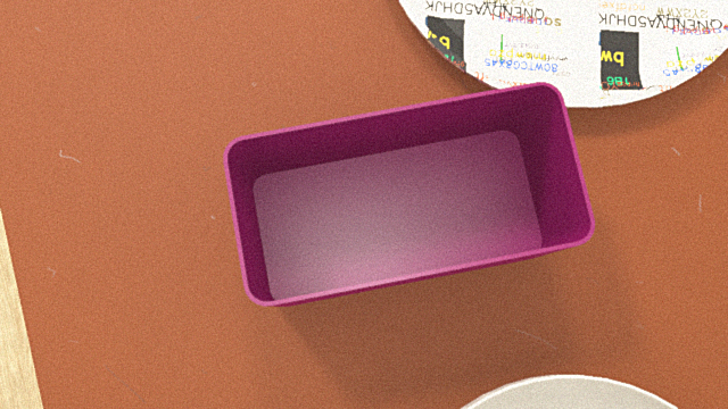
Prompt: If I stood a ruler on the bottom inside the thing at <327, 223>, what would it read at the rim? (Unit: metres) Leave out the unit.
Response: 0.070

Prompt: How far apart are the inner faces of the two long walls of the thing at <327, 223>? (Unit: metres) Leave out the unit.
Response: 0.068

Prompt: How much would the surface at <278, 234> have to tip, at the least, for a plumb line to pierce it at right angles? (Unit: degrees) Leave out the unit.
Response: 0

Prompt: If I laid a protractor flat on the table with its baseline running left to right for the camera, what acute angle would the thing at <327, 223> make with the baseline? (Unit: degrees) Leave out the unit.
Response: 11

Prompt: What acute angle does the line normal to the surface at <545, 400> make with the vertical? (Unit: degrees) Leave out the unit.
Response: 52

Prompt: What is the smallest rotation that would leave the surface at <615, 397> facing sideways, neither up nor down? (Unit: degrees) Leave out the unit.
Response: 23

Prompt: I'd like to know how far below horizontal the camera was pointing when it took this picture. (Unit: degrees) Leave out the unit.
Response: 81

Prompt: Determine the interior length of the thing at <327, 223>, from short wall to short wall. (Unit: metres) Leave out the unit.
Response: 0.143

